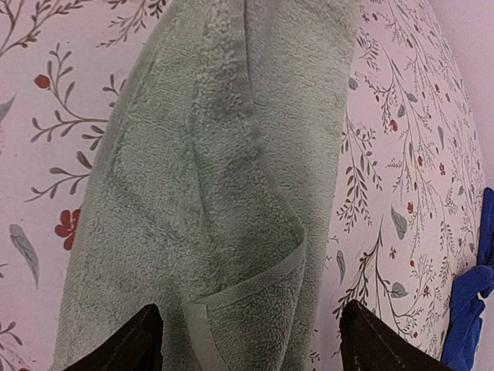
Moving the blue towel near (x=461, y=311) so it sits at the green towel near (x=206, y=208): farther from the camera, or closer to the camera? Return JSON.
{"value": "closer"}
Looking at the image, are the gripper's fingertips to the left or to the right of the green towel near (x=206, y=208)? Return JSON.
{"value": "right"}
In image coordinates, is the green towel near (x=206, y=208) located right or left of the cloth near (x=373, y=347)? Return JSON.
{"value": "left"}
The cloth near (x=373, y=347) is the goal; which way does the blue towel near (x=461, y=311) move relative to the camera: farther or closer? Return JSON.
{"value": "closer"}
